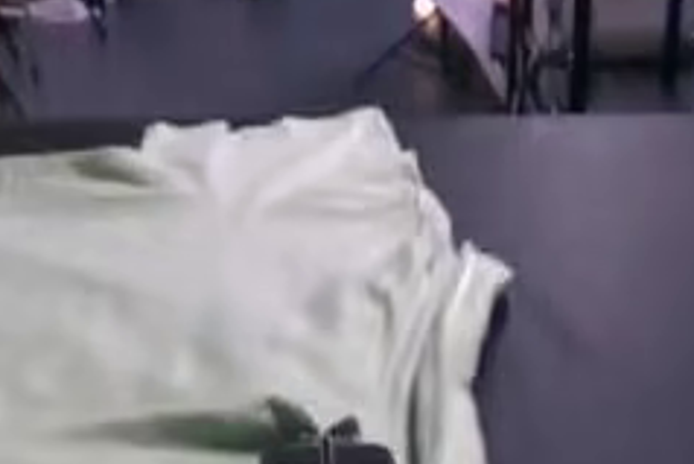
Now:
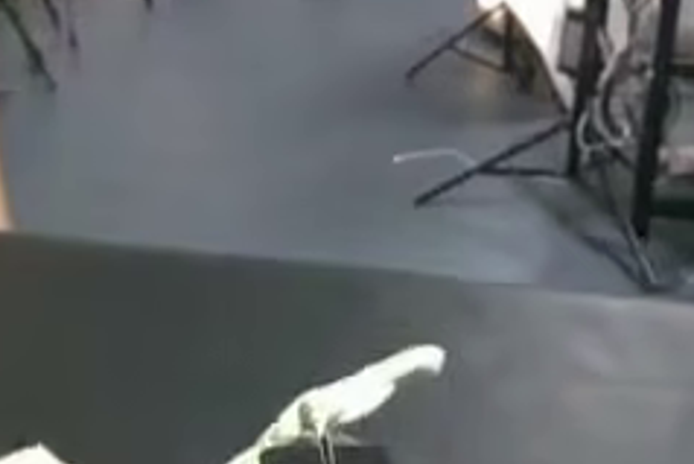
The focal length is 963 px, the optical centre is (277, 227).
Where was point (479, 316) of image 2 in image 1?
[441, 130]
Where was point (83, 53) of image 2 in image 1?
[45, 85]
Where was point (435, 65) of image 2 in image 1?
[381, 72]
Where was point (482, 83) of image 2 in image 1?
[424, 84]
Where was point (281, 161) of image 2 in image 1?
hidden
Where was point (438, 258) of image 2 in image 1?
hidden
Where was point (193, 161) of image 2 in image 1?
hidden
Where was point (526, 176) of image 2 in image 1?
hidden
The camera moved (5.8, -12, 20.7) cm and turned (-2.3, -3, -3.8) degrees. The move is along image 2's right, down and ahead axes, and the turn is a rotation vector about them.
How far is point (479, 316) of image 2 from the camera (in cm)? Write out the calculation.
Match in image 1: (441, 130)
Lens distortion: small
Without the rotation = (441, 130) rotated by (2.3, 3, 3.8) degrees = (502, 103)
Parallax in y = 103 - 316 = -213 px
Pixels from centre = 103 - 227 = -124 px
Depth = (focal length * move down - pixels from centre * move ahead) / parallax = (963 * (-12) - (-124) * 20.7) / (-213) = (-11556 - (-2566.8)) / (-213) = -8989.2 / (-213) = 42.2 cm
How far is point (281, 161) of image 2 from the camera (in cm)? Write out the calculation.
Match in image 1: hidden, so can't triangulate
Estimated depth: about 268.8 cm
